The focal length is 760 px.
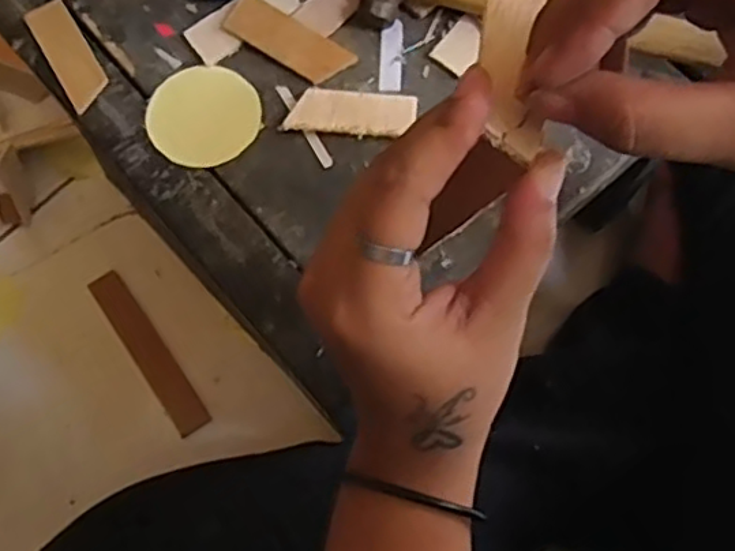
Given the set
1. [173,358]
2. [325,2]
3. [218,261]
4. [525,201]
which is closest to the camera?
[525,201]

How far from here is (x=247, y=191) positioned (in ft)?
1.17

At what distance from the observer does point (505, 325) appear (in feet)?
0.76

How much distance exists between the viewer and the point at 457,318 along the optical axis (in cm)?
22.9

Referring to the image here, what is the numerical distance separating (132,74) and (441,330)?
237mm

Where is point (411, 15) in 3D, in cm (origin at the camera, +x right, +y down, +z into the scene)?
(2.2, -13.1, 38.4)

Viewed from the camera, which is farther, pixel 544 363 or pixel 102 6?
pixel 544 363

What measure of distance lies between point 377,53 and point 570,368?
228 mm

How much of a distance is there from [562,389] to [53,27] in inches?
13.71

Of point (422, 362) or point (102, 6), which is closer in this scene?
point (422, 362)

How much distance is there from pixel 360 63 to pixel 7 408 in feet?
1.17

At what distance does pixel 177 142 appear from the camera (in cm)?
36.3

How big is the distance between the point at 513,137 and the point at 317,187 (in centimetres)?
15.6

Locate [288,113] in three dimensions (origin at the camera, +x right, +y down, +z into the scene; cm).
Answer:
(-3.8, -7.8, 36.7)

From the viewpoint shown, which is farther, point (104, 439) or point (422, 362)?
point (104, 439)

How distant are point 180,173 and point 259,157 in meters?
0.04

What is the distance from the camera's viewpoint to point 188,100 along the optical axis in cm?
37.0

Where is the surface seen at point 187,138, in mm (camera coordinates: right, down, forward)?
(-86, -66, 364)

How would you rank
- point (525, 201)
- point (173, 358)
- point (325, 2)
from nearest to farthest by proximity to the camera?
point (525, 201)
point (325, 2)
point (173, 358)

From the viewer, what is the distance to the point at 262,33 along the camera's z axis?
0.37m

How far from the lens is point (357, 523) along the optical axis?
10.33 inches

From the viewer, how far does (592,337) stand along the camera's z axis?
48.0 cm

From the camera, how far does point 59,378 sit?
53.7 centimetres
